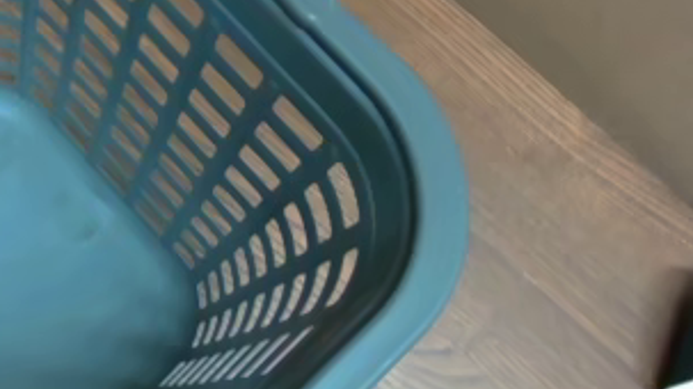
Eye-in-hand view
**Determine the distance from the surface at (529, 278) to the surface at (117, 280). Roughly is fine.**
I'd say 32 centimetres.

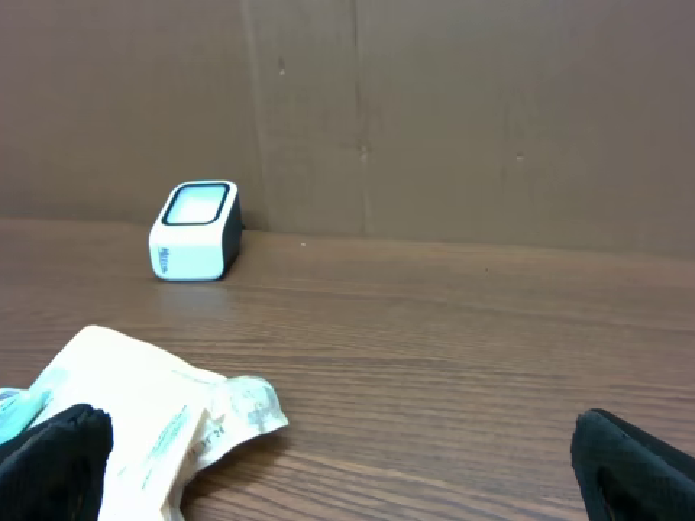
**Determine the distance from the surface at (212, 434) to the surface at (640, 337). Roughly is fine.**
I'd say 37 centimetres.

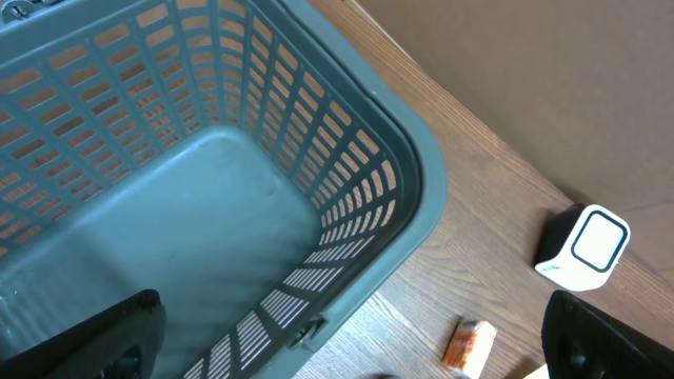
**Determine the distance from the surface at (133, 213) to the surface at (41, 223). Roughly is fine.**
I'd say 9 centimetres.

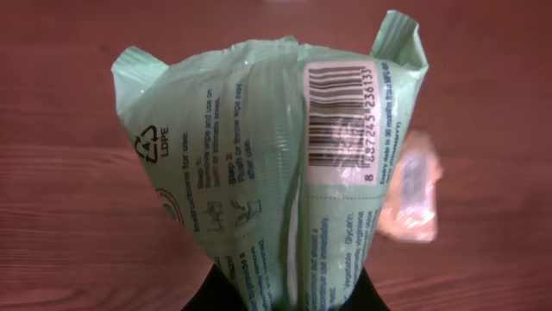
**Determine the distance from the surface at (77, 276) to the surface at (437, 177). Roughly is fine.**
I'd say 48 centimetres.

